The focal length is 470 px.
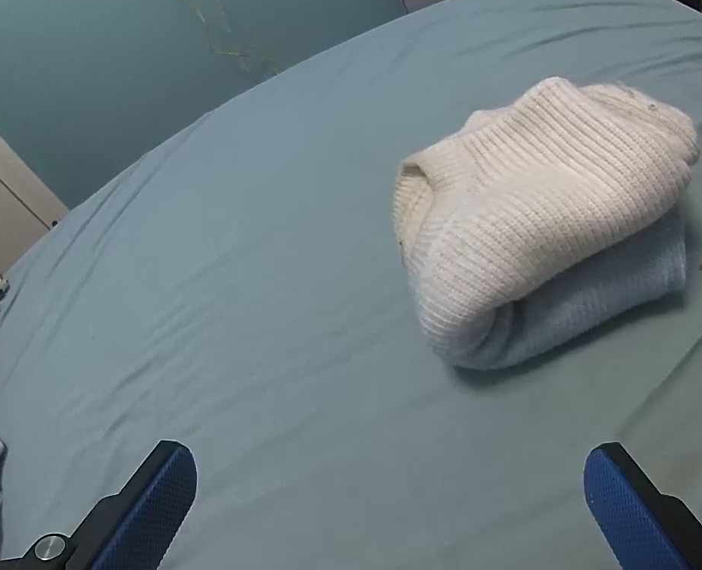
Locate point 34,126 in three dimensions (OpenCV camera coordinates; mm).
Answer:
(-1301, -653, 1513)

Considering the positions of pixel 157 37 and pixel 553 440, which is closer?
pixel 553 440

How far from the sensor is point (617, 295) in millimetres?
347

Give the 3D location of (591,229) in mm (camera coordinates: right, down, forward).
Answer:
(169, -41, 299)

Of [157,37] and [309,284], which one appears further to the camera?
[157,37]

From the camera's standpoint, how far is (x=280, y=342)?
1.699ft

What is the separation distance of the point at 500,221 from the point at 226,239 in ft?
1.48

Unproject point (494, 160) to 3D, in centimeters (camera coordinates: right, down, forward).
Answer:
(11.3, -10.0, 35.3)

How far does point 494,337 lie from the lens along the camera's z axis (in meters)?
0.36

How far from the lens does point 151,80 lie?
62.40 inches

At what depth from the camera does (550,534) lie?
30.5cm

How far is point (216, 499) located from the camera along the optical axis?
16.80 inches

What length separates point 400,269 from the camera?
1.723 ft

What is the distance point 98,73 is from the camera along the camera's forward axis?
148.0 cm

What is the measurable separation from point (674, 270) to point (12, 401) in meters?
0.96

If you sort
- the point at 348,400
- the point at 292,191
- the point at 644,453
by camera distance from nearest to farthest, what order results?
the point at 644,453 < the point at 348,400 < the point at 292,191

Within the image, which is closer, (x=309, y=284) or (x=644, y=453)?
(x=644, y=453)

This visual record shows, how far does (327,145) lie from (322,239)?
203 mm

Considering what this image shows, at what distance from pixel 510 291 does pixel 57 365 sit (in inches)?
27.41

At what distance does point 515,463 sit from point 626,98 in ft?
1.05

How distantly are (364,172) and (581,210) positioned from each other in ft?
1.28

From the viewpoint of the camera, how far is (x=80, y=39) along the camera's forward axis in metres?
1.36

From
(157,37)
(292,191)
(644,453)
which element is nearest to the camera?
(644,453)
